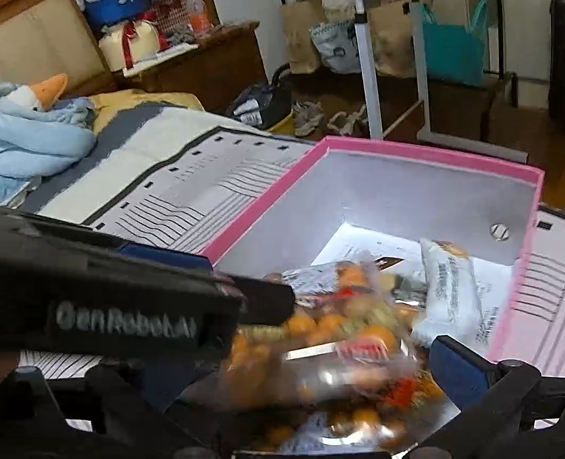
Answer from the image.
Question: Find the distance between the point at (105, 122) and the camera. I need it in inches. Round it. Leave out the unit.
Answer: 37

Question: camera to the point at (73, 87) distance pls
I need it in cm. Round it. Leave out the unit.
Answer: 106

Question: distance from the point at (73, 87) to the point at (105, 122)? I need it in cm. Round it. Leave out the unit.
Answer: 27

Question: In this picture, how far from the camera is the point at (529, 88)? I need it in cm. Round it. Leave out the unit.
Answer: 132

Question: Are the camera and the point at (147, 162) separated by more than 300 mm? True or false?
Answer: true

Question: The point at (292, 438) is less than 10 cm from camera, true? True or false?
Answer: false

